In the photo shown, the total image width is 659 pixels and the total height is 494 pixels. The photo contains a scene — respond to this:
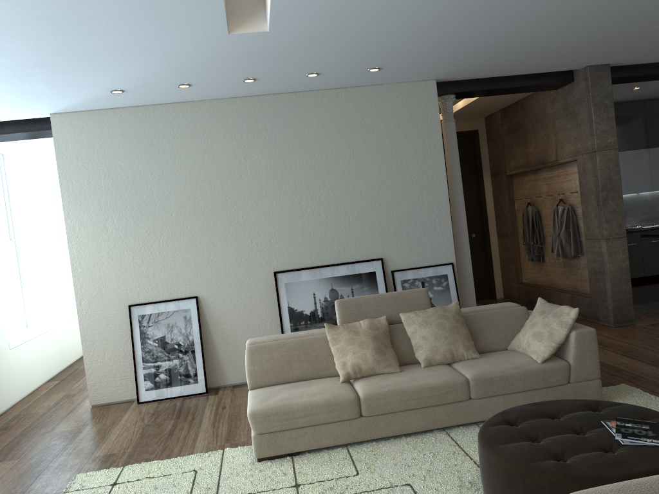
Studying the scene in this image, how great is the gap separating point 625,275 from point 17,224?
769 cm

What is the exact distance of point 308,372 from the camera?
14.5 feet

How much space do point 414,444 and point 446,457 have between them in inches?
12.4

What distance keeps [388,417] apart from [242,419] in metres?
1.49

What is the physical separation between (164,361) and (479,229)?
18.8 feet

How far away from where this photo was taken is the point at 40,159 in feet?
26.3

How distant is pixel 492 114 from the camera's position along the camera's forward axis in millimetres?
9025

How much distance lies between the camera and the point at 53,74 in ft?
14.8

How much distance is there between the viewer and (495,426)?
316cm

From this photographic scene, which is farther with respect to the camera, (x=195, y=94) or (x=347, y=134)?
(x=347, y=134)

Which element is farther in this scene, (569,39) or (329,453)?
(569,39)

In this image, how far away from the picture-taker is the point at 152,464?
407 centimetres

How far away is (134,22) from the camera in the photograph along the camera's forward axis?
144 inches

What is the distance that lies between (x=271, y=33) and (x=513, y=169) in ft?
17.8

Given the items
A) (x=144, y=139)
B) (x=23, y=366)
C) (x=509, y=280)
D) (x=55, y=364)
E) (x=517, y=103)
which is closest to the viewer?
(x=144, y=139)

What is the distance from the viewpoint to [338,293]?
606 cm

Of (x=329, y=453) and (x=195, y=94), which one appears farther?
(x=195, y=94)

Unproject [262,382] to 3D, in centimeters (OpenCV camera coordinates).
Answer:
(-51, 104, 437)

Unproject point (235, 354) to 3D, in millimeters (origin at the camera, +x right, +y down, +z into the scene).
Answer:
(-987, 1129, 6015)

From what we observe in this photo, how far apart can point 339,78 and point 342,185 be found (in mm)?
1103

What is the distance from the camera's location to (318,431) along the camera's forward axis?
391cm

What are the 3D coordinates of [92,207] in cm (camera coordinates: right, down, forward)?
(-240, -40, 579)

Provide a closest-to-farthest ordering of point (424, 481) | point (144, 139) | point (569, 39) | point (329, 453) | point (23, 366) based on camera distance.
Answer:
point (424, 481)
point (329, 453)
point (569, 39)
point (144, 139)
point (23, 366)
